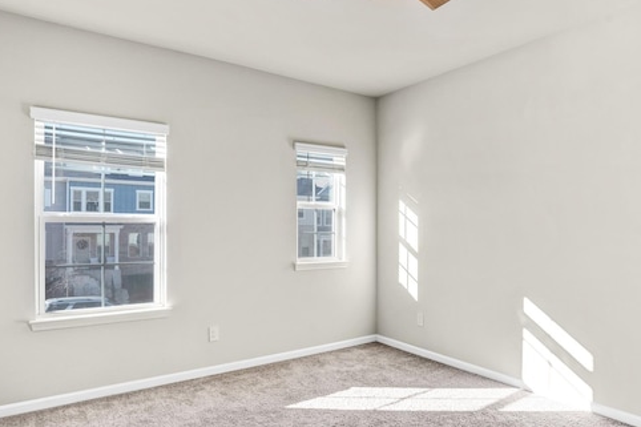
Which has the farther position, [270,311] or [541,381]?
[270,311]

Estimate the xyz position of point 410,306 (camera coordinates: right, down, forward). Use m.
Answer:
(0.88, 0.91, 4.64)

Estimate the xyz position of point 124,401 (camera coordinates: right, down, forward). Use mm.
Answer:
(-1391, 1331, 3352)

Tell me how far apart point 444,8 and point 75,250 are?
3.03 m

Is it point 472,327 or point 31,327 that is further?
point 472,327

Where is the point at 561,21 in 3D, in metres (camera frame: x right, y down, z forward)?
(1.64, -1.30, 3.24)

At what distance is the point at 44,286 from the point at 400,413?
101 inches

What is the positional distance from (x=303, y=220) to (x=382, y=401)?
1.90 m

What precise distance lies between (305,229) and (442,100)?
1.75 meters

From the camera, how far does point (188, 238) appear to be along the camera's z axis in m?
3.84

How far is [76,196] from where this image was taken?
3.41 meters

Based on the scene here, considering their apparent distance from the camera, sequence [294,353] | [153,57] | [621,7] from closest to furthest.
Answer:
[621,7], [153,57], [294,353]

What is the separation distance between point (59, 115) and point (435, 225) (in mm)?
3143

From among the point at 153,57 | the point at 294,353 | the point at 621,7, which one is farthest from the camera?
the point at 294,353

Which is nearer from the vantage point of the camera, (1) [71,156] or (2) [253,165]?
(1) [71,156]

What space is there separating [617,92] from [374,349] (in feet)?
9.97

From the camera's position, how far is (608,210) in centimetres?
312

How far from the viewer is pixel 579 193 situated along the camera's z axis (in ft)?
10.8

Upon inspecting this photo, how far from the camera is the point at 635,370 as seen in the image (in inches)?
116

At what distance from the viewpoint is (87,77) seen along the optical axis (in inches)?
135

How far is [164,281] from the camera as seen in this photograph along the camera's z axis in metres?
3.75

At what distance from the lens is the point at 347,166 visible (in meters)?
4.87

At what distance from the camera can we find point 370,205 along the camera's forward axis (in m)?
5.05
